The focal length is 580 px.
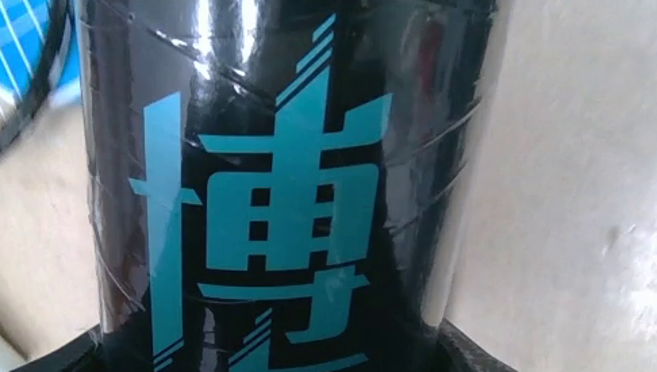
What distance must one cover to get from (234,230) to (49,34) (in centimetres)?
14.3

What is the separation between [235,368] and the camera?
80 mm

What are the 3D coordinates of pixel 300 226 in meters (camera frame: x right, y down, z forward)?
(-0.003, 0.005, 0.072)

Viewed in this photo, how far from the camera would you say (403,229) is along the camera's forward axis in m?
0.078

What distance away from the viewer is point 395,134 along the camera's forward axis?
0.070 metres

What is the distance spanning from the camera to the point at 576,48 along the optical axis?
6.54 inches

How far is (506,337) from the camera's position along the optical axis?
186 millimetres

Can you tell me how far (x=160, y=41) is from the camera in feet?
0.216

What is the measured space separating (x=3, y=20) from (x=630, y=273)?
21.0cm

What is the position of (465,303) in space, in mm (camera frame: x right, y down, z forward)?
(44, 38, 187)

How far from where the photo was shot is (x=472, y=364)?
105 millimetres

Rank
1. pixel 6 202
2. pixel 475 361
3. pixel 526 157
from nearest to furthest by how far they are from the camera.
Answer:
pixel 475 361 → pixel 526 157 → pixel 6 202

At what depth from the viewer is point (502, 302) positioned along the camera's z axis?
18.4 cm

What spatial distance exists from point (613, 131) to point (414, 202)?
0.116 m

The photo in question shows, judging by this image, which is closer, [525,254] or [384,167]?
[384,167]

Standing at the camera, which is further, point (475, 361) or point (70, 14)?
point (70, 14)

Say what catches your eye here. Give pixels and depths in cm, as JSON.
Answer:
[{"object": "long black tube", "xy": [261, 165], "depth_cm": 6.8}]

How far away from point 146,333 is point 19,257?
0.178m
